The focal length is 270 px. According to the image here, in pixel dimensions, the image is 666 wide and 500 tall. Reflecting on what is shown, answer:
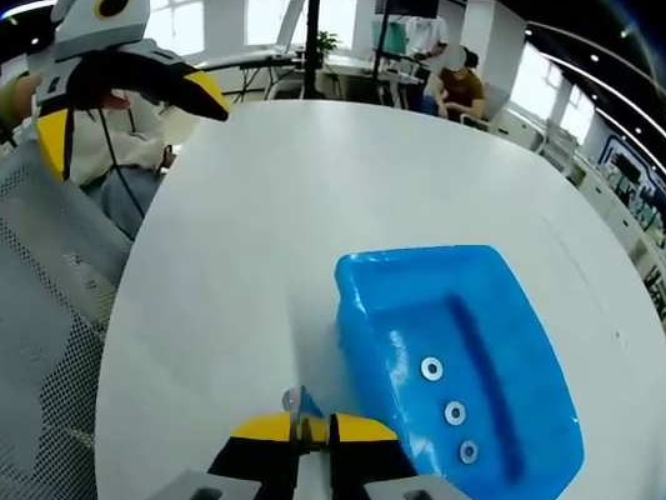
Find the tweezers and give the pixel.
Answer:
(300, 419)

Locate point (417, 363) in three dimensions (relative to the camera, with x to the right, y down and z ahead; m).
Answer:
(0.055, 0.070, 0.151)

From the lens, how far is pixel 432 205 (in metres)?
0.288

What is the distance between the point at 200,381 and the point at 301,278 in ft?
0.331

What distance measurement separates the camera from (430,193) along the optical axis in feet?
1.008

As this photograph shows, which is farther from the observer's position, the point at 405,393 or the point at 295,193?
the point at 295,193

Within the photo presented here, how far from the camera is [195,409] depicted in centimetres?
11.4

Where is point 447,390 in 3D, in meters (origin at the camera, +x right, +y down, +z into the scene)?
(0.075, 0.086, 0.139)

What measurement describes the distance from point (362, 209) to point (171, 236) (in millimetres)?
183

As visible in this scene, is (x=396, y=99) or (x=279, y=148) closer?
(x=279, y=148)

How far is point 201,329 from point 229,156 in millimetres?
247

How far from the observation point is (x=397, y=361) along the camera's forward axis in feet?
0.493

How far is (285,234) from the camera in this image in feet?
0.722

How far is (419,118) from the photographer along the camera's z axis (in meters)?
0.593

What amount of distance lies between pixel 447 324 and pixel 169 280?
211 mm

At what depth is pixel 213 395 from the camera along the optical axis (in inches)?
4.81

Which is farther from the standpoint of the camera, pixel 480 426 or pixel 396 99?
pixel 396 99

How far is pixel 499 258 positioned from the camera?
15.6cm
